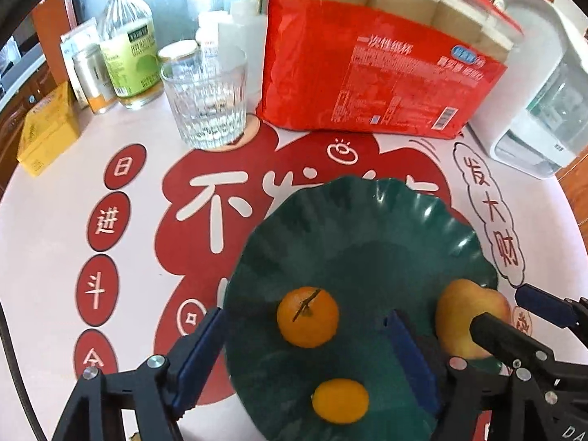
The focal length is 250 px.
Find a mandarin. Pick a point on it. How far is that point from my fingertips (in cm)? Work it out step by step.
Where the fingertips would meet: at (303, 311), depth ≈ 13.1 cm
Mandarin: at (308, 316), depth ≈ 14.7 cm
Ahead = object depth - fingertip depth = 14.7 - 13.1 = 1.6 cm
Right of the fingertips ≈ 0.3 cm
Down from the fingertips ≈ 0.8 cm
Distance = √(ahead² + right² + down²) = √(1.6² + 0.3² + 0.8²) = 1.8 cm
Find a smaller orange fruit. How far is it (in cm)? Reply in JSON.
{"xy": [340, 401], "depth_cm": 13.3}
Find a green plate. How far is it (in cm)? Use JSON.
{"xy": [359, 222], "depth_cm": 20.3}
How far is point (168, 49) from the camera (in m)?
0.211
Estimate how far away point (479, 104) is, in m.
0.226
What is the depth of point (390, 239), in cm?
20.6
